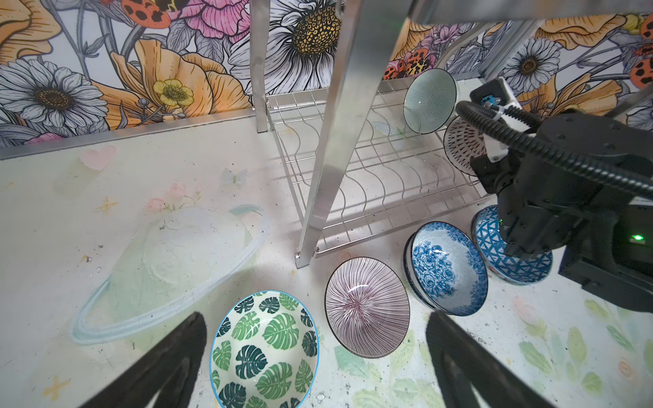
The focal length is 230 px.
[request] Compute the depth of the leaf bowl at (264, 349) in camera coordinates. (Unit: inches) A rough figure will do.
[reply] Looks like 12 inches.
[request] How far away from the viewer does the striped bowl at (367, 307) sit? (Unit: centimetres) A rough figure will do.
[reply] It's 34 centimetres away.
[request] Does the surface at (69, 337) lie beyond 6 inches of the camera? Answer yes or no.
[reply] Yes.
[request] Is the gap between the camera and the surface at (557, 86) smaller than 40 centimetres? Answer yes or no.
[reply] No.
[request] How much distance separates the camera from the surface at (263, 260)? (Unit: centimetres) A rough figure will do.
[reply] Somewhere near 36 centimetres.
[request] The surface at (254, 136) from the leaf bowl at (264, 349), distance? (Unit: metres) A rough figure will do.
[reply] About 0.34 metres.
